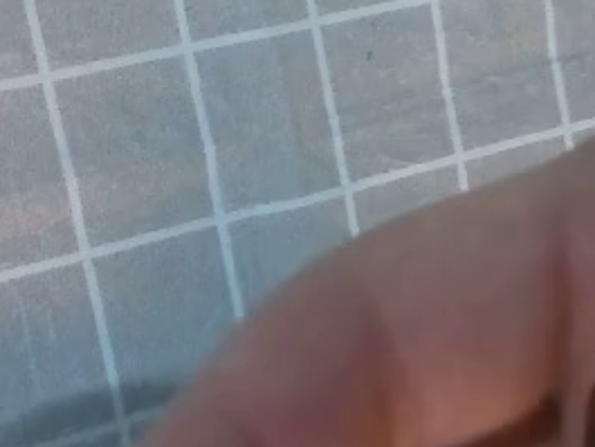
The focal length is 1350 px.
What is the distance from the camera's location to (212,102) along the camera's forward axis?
40.2 centimetres

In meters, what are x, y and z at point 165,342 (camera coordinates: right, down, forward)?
(-0.039, 0.035, 0.403)

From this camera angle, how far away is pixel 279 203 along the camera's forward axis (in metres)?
0.416

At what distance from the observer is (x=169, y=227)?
40.0cm

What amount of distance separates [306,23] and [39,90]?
8.7 centimetres

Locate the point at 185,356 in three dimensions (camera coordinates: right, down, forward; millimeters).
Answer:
(-34, 40, 406)

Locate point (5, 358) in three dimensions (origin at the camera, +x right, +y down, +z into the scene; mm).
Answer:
(-81, 38, 380)

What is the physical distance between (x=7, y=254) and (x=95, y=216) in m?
0.027

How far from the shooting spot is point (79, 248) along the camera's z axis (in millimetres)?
387

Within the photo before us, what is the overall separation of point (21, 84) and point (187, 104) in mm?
50

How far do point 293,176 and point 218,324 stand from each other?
0.168 feet

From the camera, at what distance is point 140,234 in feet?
1.299

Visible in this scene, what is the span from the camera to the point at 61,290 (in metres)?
0.386

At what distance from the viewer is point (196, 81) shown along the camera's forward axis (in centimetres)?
39.9

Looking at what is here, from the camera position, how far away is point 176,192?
400 mm

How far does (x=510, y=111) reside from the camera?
457 millimetres

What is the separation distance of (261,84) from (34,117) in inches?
2.79
